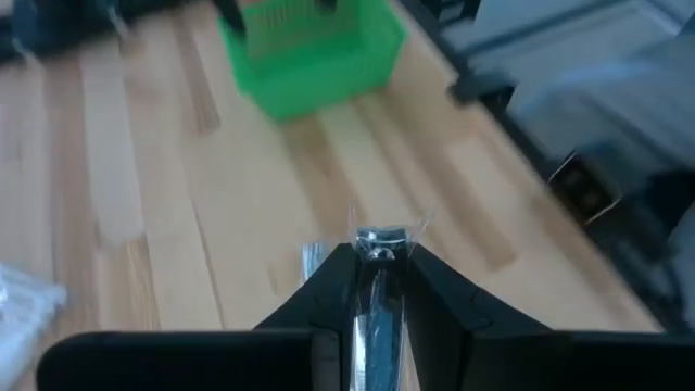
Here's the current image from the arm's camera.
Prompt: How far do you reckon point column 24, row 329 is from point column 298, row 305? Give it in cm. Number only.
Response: 30.5

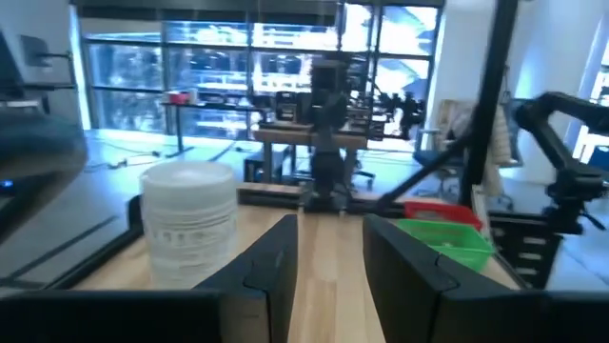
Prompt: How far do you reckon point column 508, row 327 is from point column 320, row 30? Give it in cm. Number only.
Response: 471.4

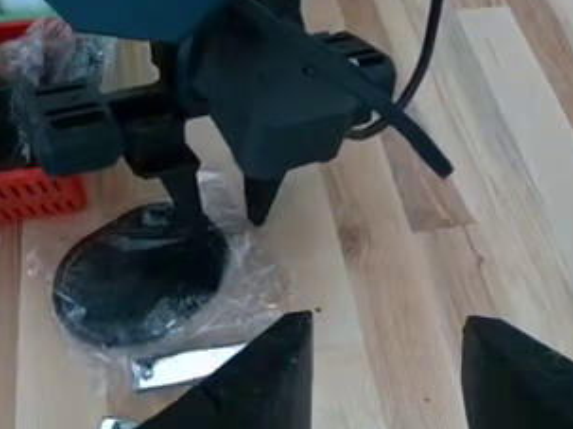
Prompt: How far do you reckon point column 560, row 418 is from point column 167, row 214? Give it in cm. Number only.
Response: 31.4

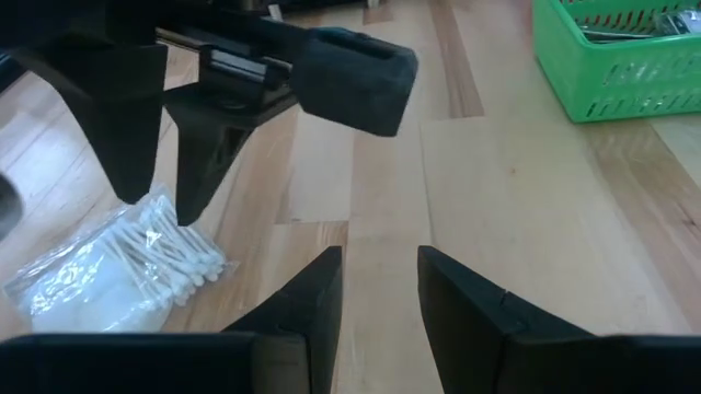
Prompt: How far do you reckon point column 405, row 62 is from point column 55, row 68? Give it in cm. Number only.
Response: 11.2

